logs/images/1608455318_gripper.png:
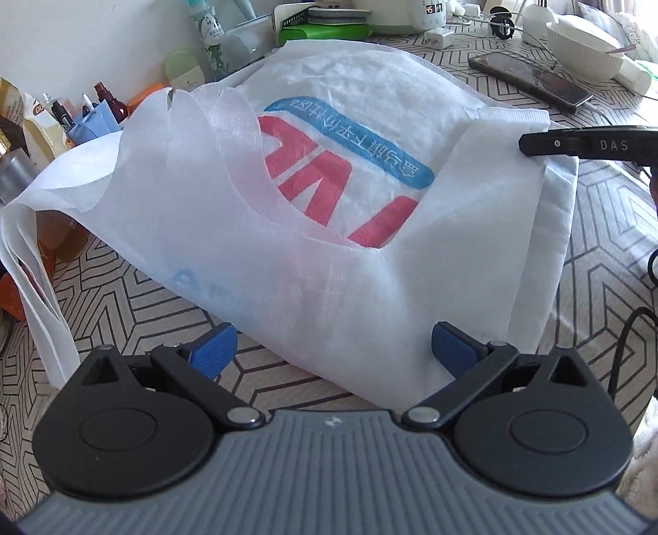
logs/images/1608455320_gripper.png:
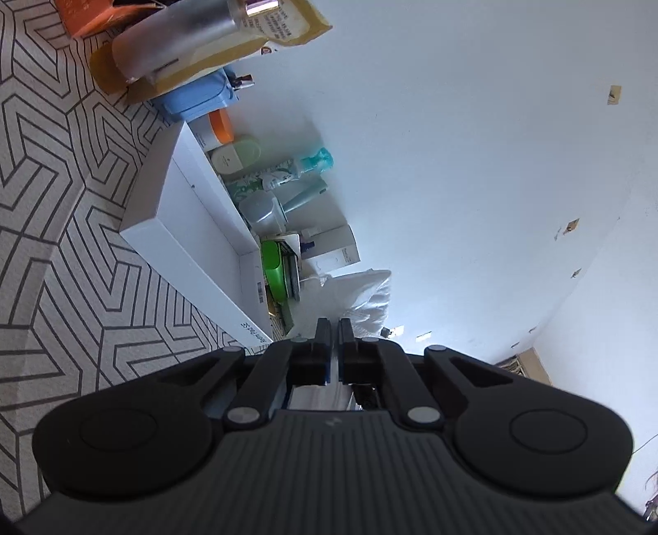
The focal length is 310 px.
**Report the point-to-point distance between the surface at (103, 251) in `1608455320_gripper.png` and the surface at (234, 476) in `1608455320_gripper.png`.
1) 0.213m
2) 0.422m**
1

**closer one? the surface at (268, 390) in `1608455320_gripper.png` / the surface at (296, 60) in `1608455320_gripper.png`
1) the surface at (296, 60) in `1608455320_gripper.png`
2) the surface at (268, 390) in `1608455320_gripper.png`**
2

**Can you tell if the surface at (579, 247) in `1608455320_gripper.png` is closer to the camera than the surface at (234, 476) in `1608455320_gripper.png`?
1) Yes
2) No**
2

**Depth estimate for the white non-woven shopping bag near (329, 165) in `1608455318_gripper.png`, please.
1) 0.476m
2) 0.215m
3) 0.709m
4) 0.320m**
2

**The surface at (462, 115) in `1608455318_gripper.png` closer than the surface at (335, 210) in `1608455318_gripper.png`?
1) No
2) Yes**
1

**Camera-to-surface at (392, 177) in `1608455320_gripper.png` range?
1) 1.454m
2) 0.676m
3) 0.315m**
2

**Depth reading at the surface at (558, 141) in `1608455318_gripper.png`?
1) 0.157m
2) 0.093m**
1

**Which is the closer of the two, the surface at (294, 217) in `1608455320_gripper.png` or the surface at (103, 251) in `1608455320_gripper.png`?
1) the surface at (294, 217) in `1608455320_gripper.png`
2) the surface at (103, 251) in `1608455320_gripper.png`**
2

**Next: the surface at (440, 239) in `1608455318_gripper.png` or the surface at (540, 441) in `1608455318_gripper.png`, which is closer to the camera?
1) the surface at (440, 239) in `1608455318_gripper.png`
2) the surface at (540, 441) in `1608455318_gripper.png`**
2

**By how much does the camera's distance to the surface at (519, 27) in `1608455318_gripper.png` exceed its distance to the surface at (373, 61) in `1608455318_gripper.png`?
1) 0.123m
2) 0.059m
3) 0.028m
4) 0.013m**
1

